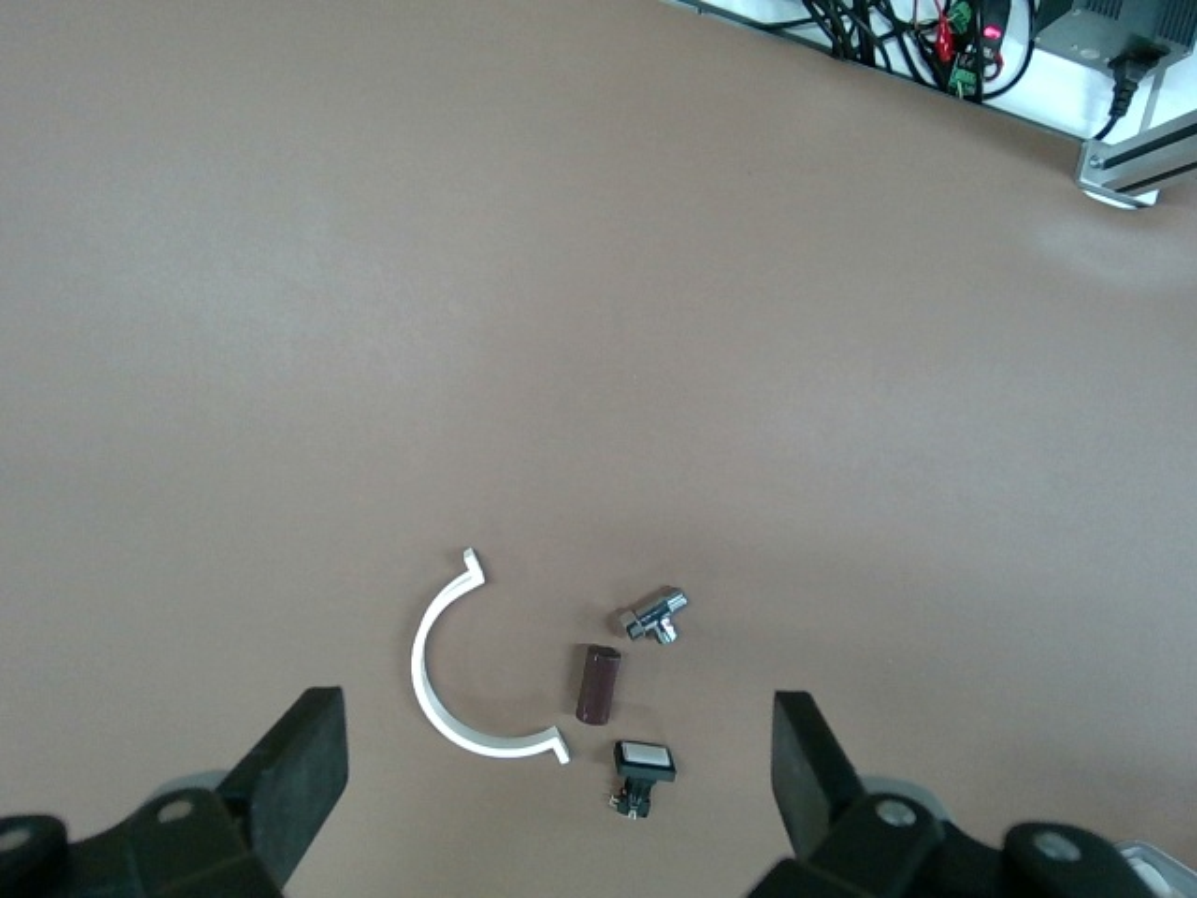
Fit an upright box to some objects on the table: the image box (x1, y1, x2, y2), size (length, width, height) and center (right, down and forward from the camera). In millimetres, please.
dark brown cylinder: [576, 644, 621, 726]; [63, 29, 25]; [-1, 202, 625] mm
white curved plastic part: [411, 548, 570, 763]; [195, 93, 22]; [-106, 191, 612] mm

